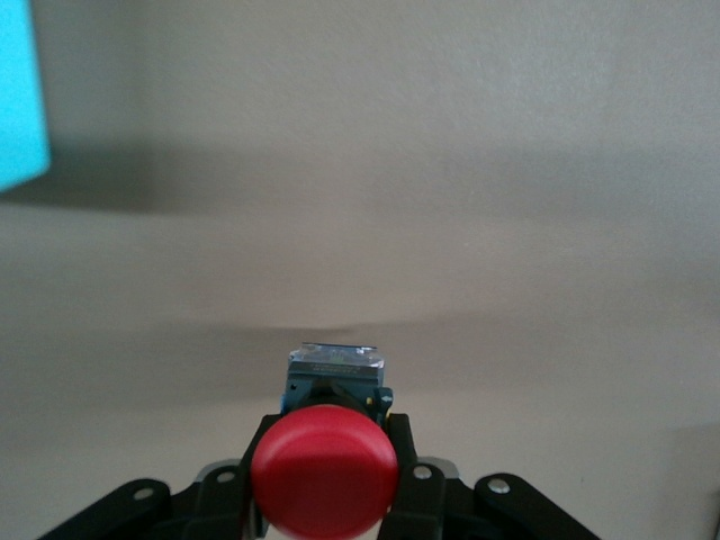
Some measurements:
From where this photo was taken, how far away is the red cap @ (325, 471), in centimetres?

It's about 11.4 centimetres away.

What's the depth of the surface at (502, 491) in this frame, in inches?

Looks like 4.2 inches.

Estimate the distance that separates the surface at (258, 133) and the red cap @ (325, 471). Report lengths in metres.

About 0.130 metres apart.

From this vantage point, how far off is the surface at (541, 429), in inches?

Looks like 9.6 inches.

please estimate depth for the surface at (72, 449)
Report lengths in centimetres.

Estimated at 21.2 centimetres.

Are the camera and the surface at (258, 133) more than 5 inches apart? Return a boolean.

True

